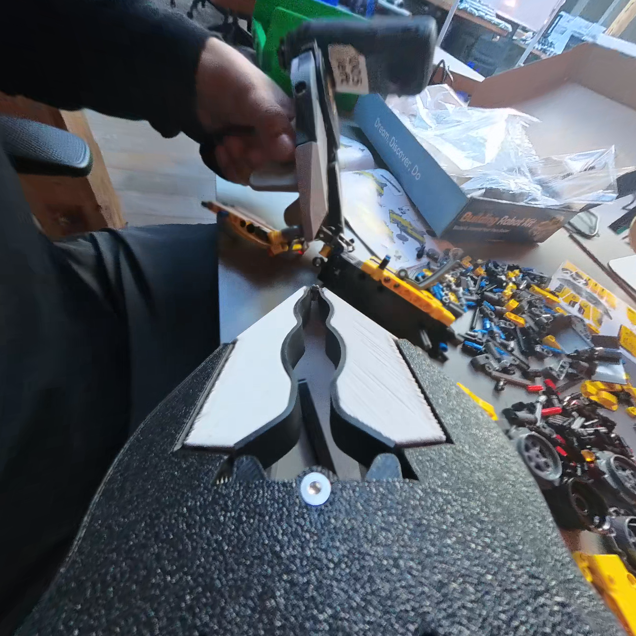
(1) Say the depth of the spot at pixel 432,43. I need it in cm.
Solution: 19.3 centimetres
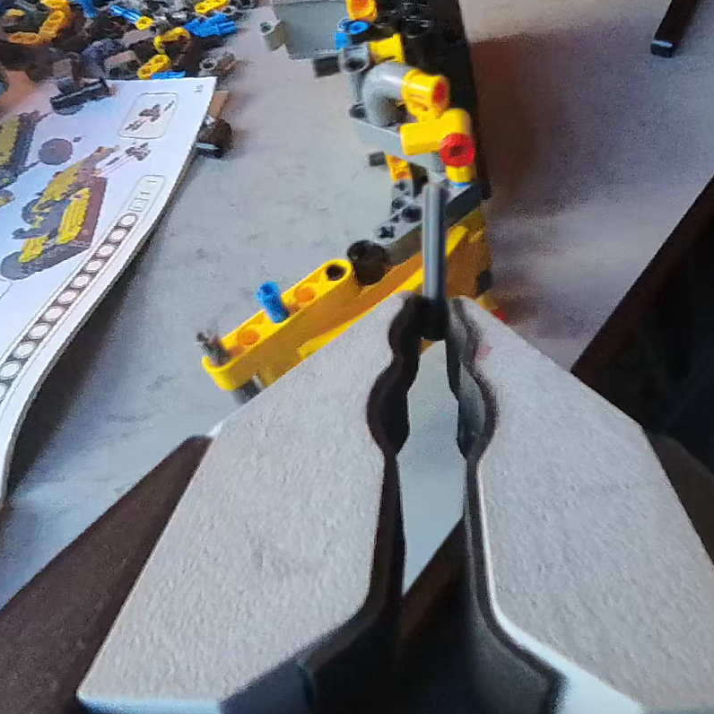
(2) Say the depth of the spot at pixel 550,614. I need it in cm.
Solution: 7.0 centimetres
